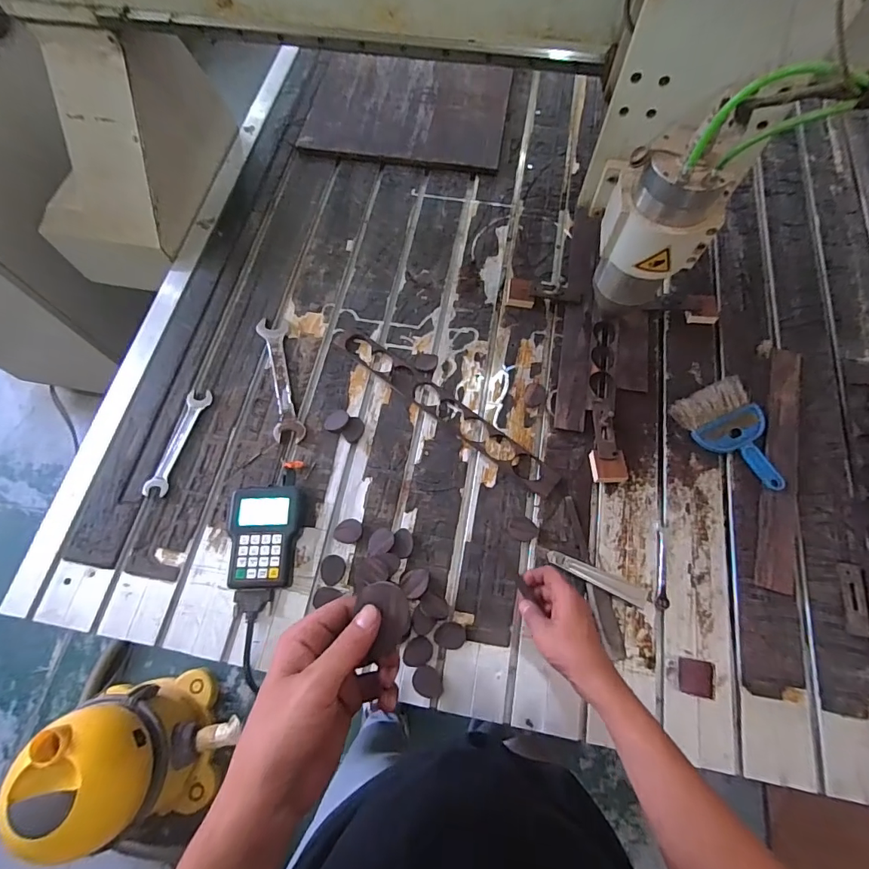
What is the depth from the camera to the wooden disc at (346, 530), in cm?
69.2
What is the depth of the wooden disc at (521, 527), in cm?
68.8
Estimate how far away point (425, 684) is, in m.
0.617
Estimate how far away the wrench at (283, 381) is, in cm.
79.3
